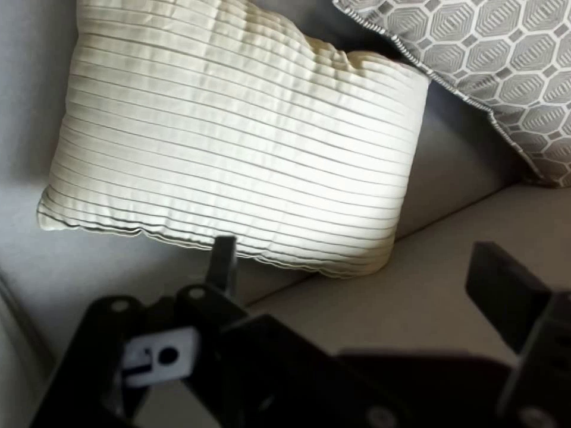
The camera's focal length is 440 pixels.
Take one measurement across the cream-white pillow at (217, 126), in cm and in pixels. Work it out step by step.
Actual span: about 36.9 cm
Endpoints: (66, 102), (412, 158)
Span in the image = sqrt((412 - 66)^2 + (158 - 102)^2) = 351 px
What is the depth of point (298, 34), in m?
0.43
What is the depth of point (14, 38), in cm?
44.0
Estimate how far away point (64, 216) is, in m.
0.42
